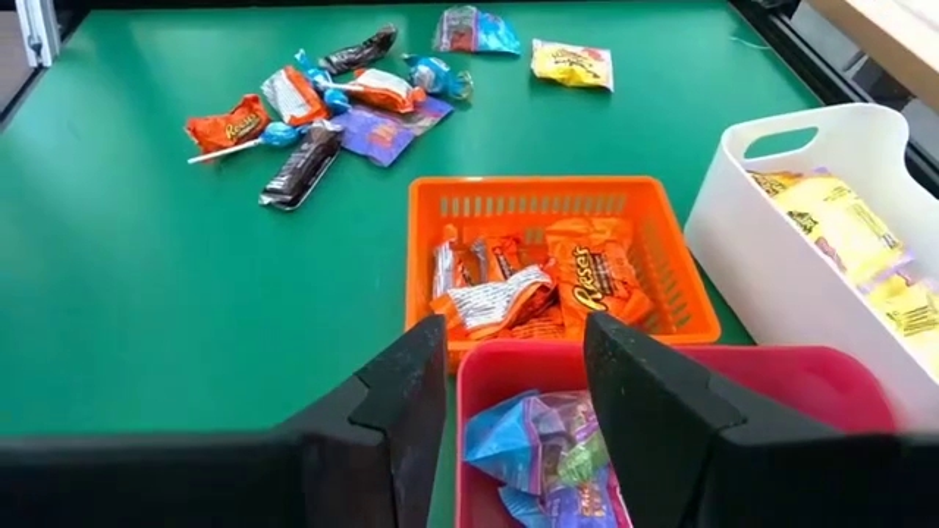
Ignoring sideways offset, the orange bin at (543, 191) is ahead of the fingertips along the tool axis by 19 cm.
Ignoring sideways offset, the red bin at (763, 365) is ahead of the fingertips along the tool axis by 10 cm.
To center on the red bin at (763, 365), the arm must translate right.
The left/right gap between the gripper fingers and the orange bin at (543, 191) measures 4 cm to the right.
